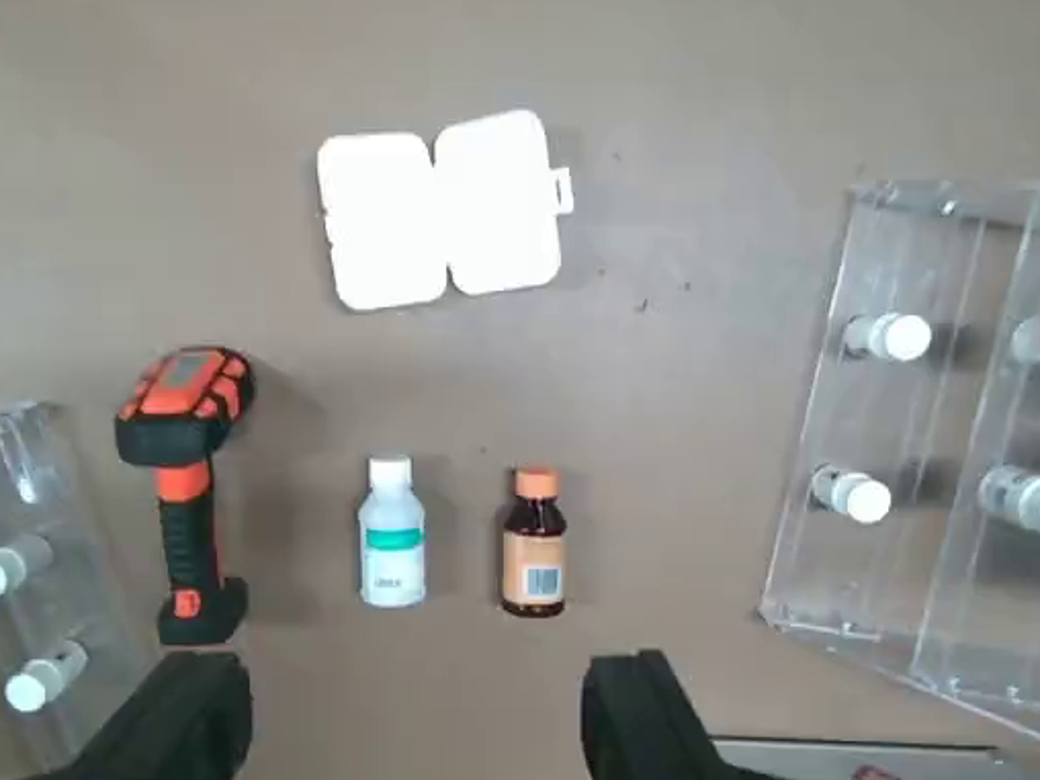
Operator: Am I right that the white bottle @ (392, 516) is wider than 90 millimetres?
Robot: No
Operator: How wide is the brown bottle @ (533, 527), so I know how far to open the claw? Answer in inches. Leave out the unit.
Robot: 1.5
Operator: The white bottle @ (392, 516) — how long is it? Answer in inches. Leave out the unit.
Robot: 4.0
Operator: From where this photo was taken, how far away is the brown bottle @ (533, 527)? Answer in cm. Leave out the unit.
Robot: 53.6
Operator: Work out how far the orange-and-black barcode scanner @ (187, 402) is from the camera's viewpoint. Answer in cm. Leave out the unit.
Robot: 48.0
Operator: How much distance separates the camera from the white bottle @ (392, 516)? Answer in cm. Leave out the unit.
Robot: 53.4
